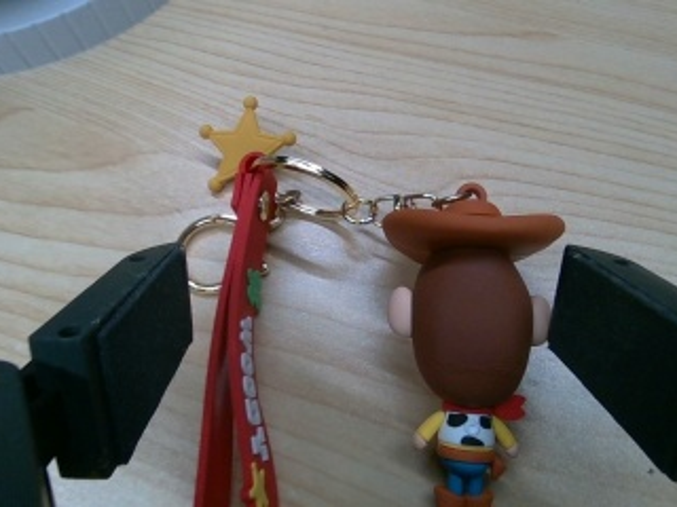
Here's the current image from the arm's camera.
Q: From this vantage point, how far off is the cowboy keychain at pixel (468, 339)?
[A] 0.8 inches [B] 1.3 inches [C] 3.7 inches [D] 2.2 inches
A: C
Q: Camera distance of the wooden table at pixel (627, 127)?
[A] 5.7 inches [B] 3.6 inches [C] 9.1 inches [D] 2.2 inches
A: A
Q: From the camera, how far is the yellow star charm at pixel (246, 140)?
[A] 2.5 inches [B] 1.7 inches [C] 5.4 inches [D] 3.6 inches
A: C
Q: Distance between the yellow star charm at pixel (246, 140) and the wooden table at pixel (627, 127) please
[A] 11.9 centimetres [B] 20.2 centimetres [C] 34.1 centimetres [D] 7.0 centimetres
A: A
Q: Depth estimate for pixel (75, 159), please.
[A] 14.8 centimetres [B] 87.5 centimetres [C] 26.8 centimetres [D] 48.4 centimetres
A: A
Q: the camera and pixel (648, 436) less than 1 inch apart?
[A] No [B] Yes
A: A
